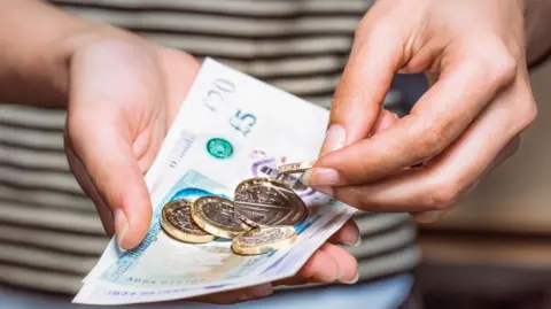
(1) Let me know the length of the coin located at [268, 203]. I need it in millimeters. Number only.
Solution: 26
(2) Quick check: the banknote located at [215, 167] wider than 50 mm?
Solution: yes
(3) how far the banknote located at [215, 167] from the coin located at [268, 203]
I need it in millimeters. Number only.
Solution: 29
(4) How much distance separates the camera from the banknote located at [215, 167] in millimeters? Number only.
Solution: 390
